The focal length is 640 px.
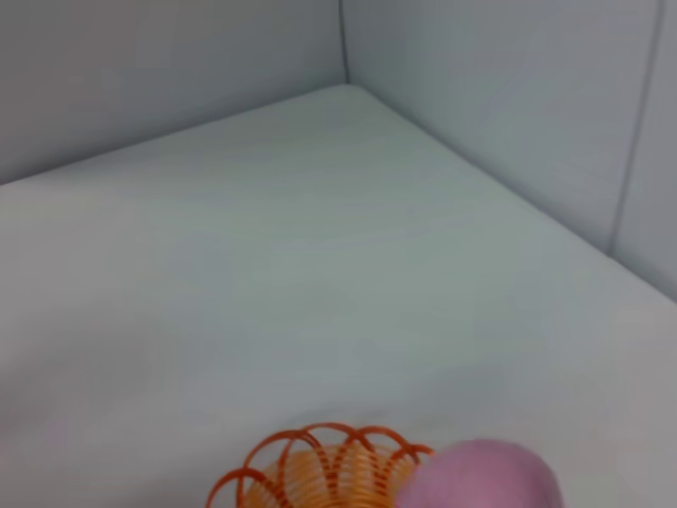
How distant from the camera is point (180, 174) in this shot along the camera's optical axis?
0.613 metres

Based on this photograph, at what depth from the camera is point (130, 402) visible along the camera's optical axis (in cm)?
40.2

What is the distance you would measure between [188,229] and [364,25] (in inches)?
11.70

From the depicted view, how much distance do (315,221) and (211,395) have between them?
186 millimetres

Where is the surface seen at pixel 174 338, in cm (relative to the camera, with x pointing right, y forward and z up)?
(-11.8, 44.2, -5.7)

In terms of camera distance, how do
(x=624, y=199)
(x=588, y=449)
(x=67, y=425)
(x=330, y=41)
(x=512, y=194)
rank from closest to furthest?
(x=588, y=449) → (x=67, y=425) → (x=624, y=199) → (x=512, y=194) → (x=330, y=41)

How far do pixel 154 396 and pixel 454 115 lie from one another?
36.3cm

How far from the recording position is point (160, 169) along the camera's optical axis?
622mm

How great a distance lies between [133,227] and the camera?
1.809 ft

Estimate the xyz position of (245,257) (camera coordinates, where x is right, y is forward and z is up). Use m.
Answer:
(-0.078, 0.505, -0.002)

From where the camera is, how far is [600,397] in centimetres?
37.4

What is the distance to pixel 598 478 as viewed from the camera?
0.335 metres

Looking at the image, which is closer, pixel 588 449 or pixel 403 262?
pixel 588 449

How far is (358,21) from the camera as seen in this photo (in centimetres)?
68.2

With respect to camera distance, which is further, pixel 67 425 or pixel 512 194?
pixel 512 194

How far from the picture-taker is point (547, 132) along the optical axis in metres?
0.496

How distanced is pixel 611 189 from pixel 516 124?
10.1 centimetres
